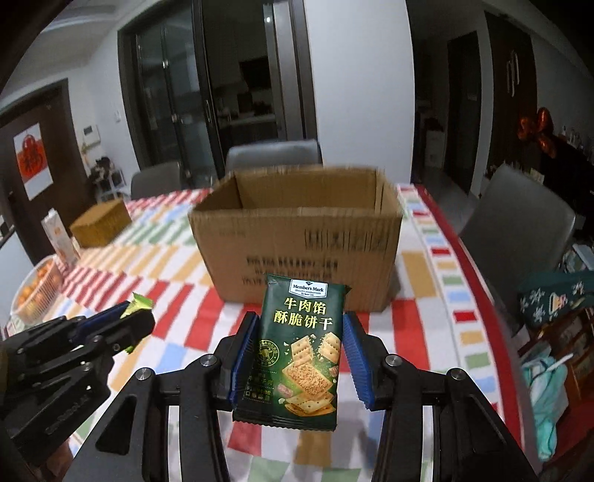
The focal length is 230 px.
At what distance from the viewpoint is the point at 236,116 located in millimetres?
3146

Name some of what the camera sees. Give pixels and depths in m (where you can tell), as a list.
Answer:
- floor (450,201): 2.046 m
- carton (59,237)
- dark green cracker packet (300,349): 0.107 m
- candy packet (139,302): 0.130 m

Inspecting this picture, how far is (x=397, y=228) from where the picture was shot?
7.78 inches

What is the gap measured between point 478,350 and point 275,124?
350.6cm

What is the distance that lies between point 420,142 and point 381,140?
228.3cm

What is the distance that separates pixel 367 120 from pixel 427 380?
1.385m

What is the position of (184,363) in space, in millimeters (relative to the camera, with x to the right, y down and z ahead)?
(-151, 141, 248)

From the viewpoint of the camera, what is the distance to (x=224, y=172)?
63.22 inches

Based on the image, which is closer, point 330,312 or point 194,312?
point 330,312

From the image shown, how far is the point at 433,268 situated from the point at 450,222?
5.976 ft

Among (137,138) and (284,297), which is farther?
(137,138)

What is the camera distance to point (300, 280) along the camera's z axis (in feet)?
0.414

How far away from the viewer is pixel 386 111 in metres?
1.059

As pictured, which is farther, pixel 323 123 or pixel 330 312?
pixel 323 123

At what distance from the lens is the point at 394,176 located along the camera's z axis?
1.309 m

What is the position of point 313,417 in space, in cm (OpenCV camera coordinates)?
(0.6, 7.8, 9.0)

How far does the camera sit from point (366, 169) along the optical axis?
0.303 metres

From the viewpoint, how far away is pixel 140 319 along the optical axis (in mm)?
116
